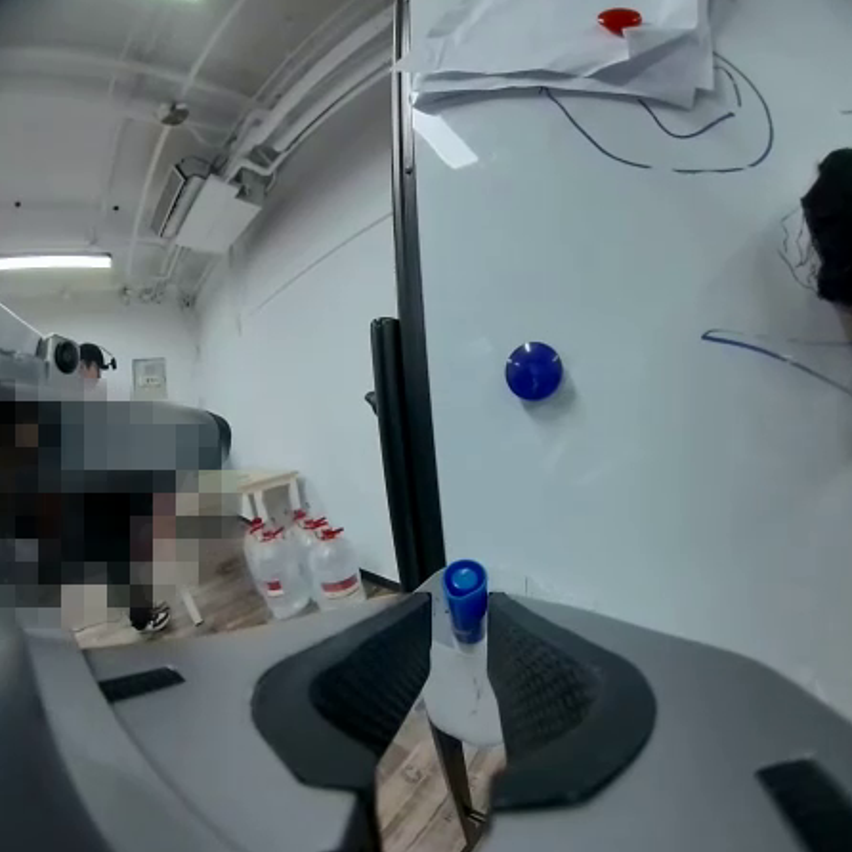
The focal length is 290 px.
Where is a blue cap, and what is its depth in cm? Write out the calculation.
Pixel: (533, 367)
Edges: (533, 342), (533, 400)
Apparent size = 400 - 342 = 58 px
Actual size ≈ 2.9 cm
Depth = focal length * actual size / apparent size = 290 * 2.9 / 58 = 14.5 cm
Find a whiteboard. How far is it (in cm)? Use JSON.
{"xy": [682, 442], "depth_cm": 11.3}
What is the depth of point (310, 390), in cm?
179.4
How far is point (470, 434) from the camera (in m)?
0.173
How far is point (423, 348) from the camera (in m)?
0.181
